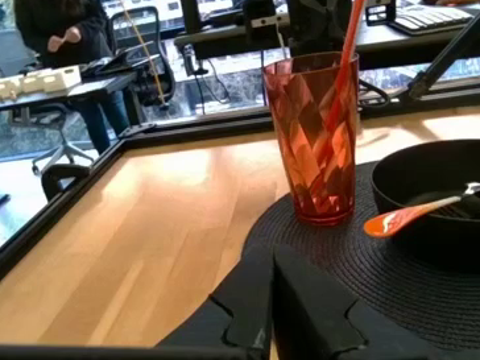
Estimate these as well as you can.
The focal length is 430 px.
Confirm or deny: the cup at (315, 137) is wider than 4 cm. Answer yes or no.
yes
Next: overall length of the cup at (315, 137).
approximately 17.9 cm
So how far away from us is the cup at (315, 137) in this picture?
approximately 41.2 cm
